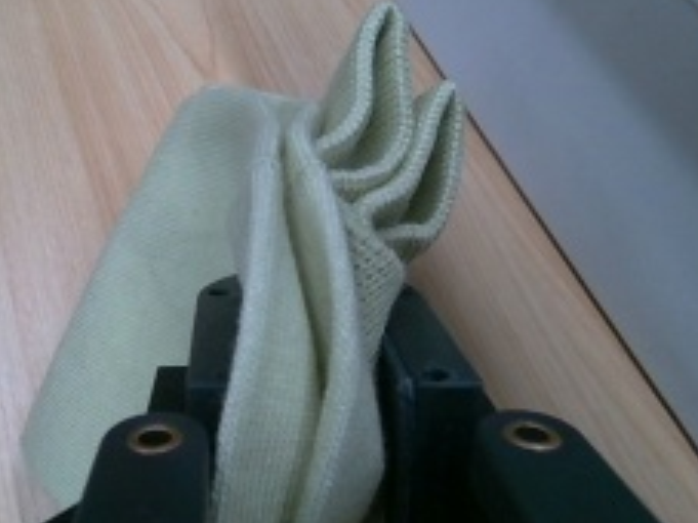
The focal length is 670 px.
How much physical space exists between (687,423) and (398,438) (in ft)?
0.307

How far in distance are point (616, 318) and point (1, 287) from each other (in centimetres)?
14.2

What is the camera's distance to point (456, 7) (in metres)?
0.178

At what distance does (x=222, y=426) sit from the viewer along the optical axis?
0.071m

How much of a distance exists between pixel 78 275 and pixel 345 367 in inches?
4.07

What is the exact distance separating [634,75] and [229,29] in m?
0.122

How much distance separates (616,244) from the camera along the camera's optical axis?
0.489 feet

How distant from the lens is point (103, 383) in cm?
12.2

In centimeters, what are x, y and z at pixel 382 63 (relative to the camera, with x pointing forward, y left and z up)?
(10.2, -0.5, 2.9)

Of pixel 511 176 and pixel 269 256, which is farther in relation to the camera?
pixel 511 176

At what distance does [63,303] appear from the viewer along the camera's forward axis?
0.495 ft

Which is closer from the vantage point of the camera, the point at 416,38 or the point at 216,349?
the point at 216,349

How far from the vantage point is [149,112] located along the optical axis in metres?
0.184

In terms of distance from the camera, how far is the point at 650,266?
141 millimetres

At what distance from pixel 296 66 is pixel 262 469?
150mm

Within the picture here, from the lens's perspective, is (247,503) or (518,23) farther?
(518,23)

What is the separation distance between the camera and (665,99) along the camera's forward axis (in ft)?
0.402

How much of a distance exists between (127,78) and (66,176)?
39 mm

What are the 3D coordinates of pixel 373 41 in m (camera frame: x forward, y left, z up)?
(0.101, -0.003, 0.032)

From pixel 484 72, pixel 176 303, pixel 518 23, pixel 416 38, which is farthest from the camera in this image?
pixel 416 38

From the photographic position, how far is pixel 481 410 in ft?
0.253

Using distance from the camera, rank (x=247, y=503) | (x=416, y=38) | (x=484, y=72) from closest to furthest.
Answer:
(x=247, y=503) → (x=484, y=72) → (x=416, y=38)

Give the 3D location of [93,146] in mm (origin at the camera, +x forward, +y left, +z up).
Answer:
(176, 70, 32)
